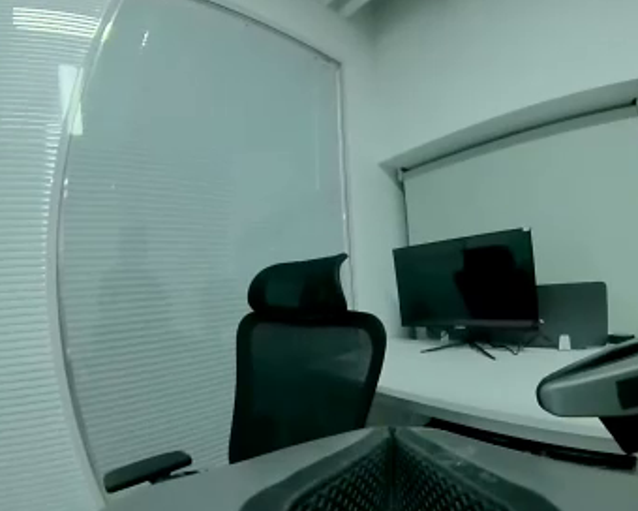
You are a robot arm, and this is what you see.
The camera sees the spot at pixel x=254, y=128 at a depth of 1.33 meters.
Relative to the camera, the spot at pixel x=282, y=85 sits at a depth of 1.46 meters.
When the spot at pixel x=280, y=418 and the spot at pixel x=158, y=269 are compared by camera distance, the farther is the spot at pixel x=158, y=269.
